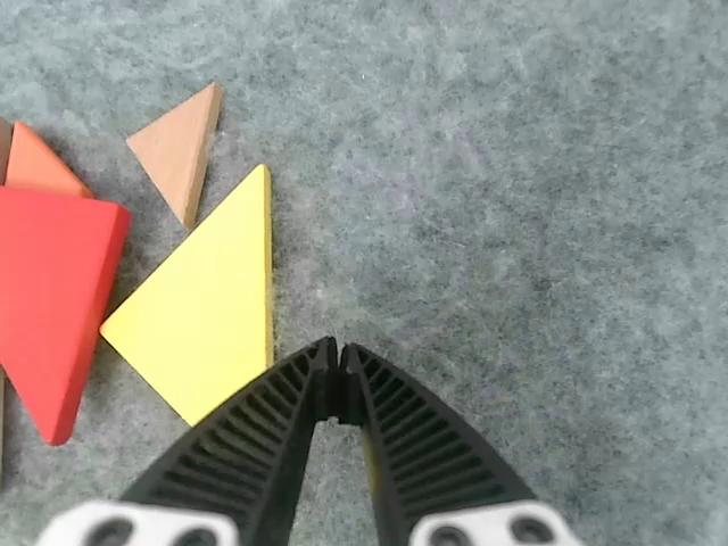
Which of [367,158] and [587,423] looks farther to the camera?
[367,158]

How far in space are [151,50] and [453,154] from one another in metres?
0.111

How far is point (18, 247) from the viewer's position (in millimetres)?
147

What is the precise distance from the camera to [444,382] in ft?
0.483

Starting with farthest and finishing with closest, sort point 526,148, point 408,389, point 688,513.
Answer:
point 526,148, point 688,513, point 408,389

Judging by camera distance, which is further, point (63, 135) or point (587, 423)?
point (63, 135)

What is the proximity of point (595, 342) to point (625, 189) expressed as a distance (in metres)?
0.048

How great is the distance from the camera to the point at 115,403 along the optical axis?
15.3cm

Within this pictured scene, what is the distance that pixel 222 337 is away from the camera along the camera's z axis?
145 millimetres

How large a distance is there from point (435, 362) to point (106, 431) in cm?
9.9

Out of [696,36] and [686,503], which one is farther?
[696,36]

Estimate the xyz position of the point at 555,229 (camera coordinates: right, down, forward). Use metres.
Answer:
(0.054, -0.013, 0.155)

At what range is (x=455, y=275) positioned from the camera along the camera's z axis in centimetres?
15.4

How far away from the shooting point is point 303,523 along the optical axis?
0.463ft

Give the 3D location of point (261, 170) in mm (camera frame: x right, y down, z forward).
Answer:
(-35, -32, 157)

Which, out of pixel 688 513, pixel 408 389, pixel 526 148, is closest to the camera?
pixel 408 389

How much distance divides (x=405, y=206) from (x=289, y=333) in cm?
5.3

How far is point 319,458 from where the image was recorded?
0.145 meters

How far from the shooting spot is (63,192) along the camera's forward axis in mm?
159

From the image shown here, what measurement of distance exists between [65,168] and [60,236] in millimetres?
27

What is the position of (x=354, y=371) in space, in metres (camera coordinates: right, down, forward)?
(-0.005, 0.023, 0.118)

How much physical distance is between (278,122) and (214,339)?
0.074 metres

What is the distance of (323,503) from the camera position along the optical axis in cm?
14.2
